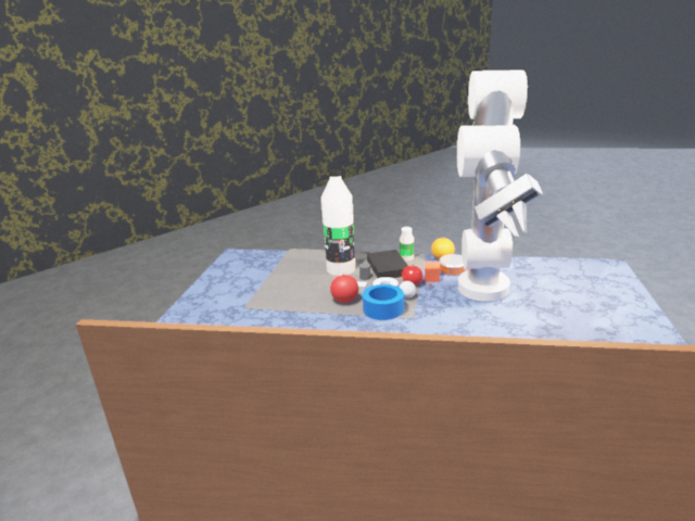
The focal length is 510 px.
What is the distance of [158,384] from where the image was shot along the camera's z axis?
1.123 m

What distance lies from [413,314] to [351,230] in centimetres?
33.6

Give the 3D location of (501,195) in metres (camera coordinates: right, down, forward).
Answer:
(0.312, -0.132, 1.019)

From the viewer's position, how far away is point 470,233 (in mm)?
1335

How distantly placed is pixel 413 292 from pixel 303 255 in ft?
1.520

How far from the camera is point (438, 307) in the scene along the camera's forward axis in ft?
4.416

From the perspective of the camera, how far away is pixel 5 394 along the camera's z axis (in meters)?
2.144

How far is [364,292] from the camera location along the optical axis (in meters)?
1.343

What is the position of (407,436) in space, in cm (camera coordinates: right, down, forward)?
(12.7, 37.2, 107.1)

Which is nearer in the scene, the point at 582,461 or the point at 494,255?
the point at 582,461

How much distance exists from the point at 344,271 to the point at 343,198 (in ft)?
0.754

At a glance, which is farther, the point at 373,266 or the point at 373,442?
the point at 373,266

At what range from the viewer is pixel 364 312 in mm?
1334

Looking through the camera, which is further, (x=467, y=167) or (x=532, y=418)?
(x=467, y=167)

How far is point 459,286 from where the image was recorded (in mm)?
1401

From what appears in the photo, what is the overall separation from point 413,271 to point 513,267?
1.114 feet

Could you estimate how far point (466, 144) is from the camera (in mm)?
1055

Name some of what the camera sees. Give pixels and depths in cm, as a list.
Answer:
- box [387,264]: 153.6 cm
- can [452,265]: 149.4 cm
- bottle [338,226]: 148.1 cm
